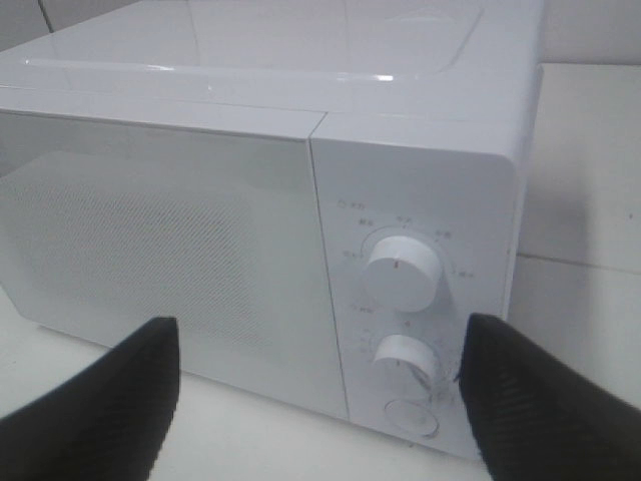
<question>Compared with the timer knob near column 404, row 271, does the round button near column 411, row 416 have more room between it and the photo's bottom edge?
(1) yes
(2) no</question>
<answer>(2)</answer>
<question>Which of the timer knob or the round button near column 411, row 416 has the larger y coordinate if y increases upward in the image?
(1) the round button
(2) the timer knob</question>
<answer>(2)</answer>
